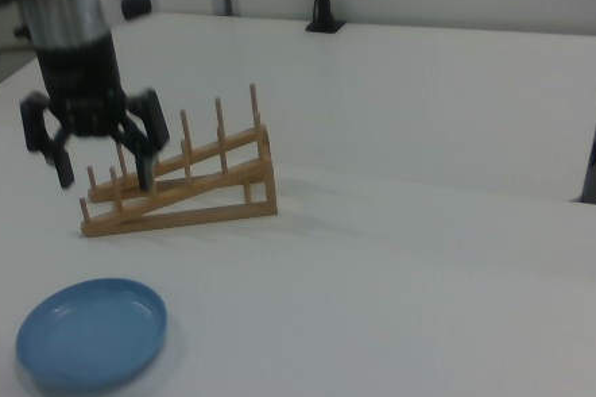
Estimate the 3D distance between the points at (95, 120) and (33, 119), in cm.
7.4
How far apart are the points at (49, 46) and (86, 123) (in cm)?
9.0
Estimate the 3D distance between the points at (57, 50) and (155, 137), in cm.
12.6
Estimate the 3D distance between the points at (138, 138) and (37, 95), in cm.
11.5
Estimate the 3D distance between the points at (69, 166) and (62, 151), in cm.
2.0
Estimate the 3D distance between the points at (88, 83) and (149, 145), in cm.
8.8
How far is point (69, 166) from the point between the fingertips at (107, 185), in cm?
4.7
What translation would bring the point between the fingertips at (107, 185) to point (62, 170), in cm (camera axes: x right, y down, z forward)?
-4.7, -1.6, -0.5
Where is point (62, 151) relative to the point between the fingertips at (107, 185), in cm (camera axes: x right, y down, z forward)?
-4.7, -3.6, -0.3
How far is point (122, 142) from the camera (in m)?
0.819
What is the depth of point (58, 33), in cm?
74.7
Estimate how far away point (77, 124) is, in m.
0.830
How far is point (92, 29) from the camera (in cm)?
75.5
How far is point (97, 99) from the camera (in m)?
0.808
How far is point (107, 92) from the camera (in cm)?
80.4
